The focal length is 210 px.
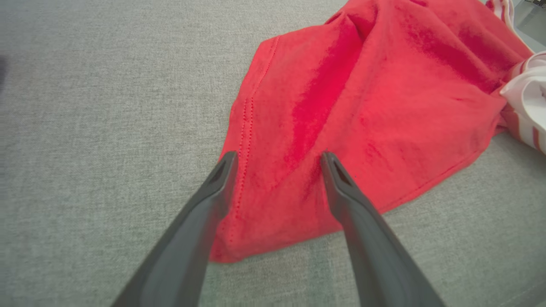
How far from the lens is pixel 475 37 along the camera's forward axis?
0.621 ft

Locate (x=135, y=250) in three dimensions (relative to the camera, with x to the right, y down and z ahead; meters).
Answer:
(-0.065, 0.049, 0.098)

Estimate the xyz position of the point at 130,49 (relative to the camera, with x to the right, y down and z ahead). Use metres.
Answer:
(-0.110, -0.078, 0.161)

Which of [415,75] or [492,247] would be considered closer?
[492,247]

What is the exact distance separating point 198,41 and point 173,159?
0.369 feet

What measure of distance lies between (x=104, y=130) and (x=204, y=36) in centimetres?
11.2

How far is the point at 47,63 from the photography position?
0.14 m

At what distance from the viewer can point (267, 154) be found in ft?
0.40

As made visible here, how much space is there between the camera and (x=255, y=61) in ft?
0.51

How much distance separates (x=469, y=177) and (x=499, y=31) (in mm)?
169

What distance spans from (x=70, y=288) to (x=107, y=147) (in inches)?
2.76

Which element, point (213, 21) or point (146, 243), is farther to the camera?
point (213, 21)

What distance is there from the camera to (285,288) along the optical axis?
0.331ft

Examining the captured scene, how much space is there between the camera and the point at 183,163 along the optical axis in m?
0.12

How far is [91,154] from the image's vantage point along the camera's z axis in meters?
0.12

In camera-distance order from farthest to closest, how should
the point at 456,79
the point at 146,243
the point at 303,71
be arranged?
the point at 456,79 > the point at 303,71 > the point at 146,243

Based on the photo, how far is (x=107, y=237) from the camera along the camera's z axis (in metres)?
0.10

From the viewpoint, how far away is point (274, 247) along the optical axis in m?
0.11

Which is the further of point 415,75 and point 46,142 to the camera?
point 415,75

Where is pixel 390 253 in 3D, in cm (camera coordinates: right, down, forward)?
(3.5, 3.1, 6.1)

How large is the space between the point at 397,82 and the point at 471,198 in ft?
0.32

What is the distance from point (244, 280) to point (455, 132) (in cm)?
16.9

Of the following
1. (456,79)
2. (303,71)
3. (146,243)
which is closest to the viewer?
(146,243)
